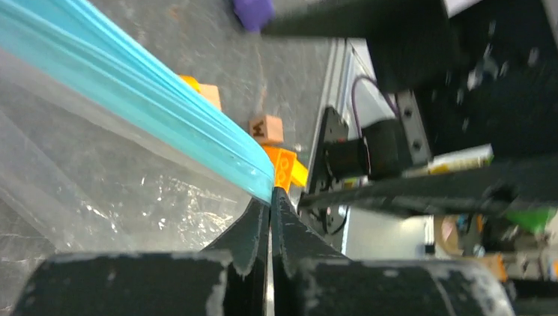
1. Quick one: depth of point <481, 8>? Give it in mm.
approximately 157 mm
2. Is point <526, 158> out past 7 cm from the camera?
yes
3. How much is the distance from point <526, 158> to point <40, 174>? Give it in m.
approximately 0.289 m
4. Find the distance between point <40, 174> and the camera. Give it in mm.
approximately 224 mm
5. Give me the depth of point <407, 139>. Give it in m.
approximately 0.193 m
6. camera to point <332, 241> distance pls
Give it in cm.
approximately 49.1 cm
